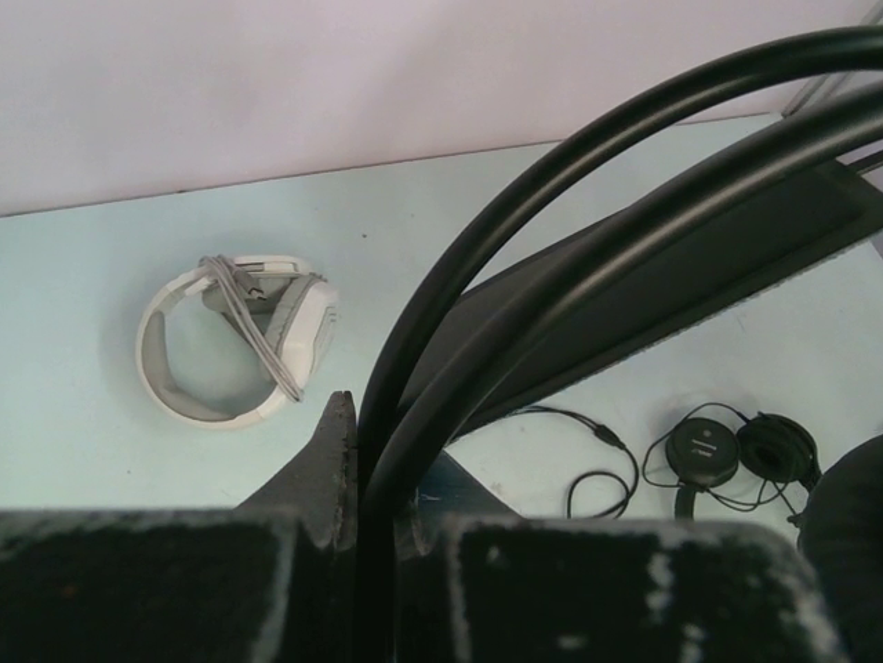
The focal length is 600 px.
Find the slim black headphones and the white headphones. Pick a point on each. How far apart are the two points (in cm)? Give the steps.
Slim black headphones: pixel (771, 445), depth ≈ 59.7 cm
White headphones: pixel (279, 283), depth ≈ 58.9 cm
Offset in the image plane ≈ 52.3 cm
Depth offset = 59.7 − 58.9 = 0.8 cm
Straight-line distance = √(offset in the image plane² + depth offset²) = √(52.3² + 0.8²) = 52.3 cm
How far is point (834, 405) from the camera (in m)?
0.679
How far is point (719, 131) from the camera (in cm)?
86.4
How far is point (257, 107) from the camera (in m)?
0.662
